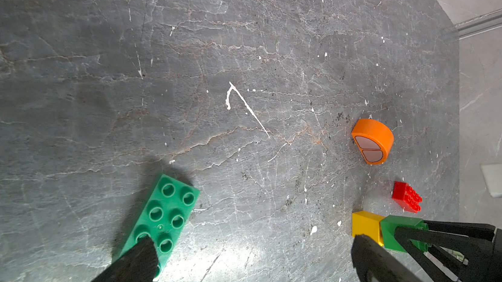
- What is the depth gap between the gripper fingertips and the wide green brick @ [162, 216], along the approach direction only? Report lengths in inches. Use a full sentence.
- Ignoring sideways offset, the wide green brick @ [162, 216] is ahead of the fingertips along the tool axis by 1.5 inches.
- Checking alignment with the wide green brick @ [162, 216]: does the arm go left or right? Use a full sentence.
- For alignment with the wide green brick @ [162, 216], the direction of travel is left.
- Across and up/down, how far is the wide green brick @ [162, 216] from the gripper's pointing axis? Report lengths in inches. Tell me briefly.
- Move 2.5 inches to the left and 0.8 inches down.
